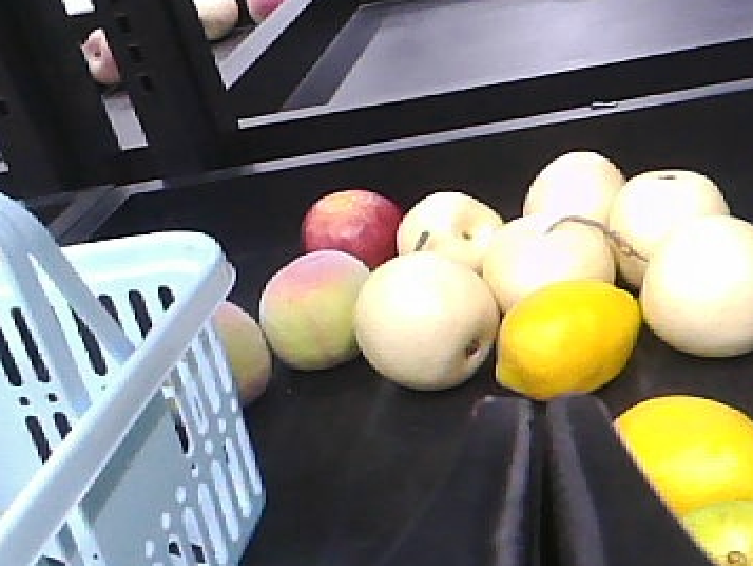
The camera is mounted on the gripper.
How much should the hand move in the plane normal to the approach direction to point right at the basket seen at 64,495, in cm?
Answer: left 16 cm, down 15 cm
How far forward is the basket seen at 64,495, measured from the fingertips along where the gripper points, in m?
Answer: roughly 0.20 m
